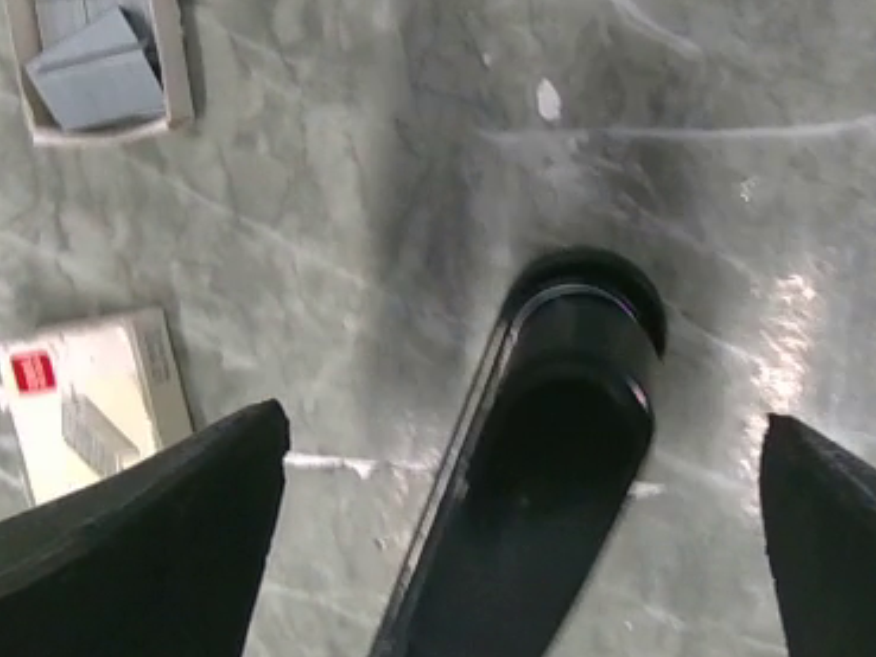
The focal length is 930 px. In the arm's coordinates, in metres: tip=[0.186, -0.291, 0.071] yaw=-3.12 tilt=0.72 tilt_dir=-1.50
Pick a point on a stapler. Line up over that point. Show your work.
Stapler: at (513, 556)
Going straight down, the gripper lands at: (520, 433)
Error right in the picture ≈ -0.001 m
Error up in the picture ≈ -0.022 m
Picture right, in the arm's axes = (cos(yaw), sin(yaw)) = (cos(-3.12), sin(-3.12)) = (-1.000, -0.022)
Picture up, in the arm's axes = (-sin(yaw), cos(yaw)) = (0.022, -1.000)
Move = error right * picture right + error up * picture up = -0.001 * (-1.000, -0.022) + (-0.022) * (0.022, -1.000) = (0.001, 0.022) m
Goal = tip + move = (0.186, -0.291) + (0.001, 0.022) = (0.187, -0.269) m
Distance to move = sqrt(0.001^2 + 0.022^2) = 0.022 m
Lined up before moving (within 0.02 m)? 0.022 >= 0.02, so no
